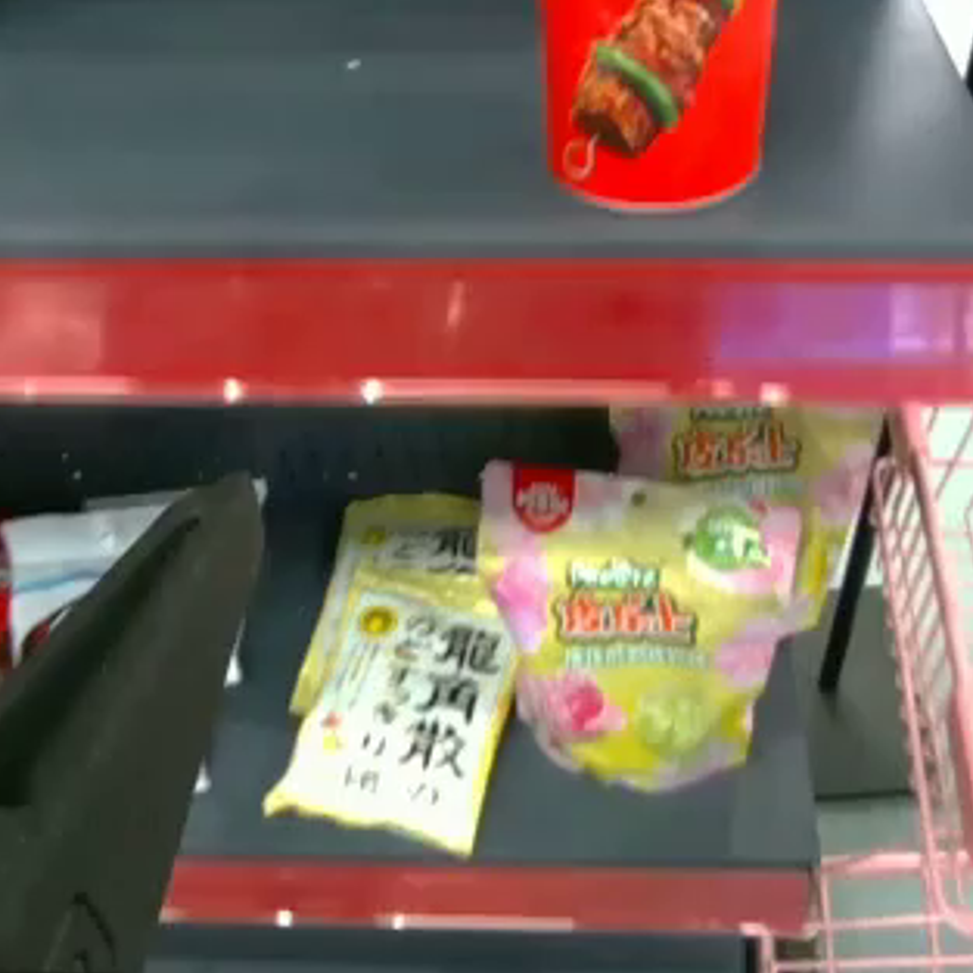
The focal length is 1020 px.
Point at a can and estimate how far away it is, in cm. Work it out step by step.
Location: (657, 48)
Edges: (545, 97), (766, 97)
Size in the image = 766 - 545 = 221 px
Physical size ≈ 6.2 cm
Depth = focal length · physical size / size in the image = 1020 · 6.2 / 221 = 28.6 cm
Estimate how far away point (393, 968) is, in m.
0.937
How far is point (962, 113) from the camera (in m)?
0.340
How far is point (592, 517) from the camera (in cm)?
54.6
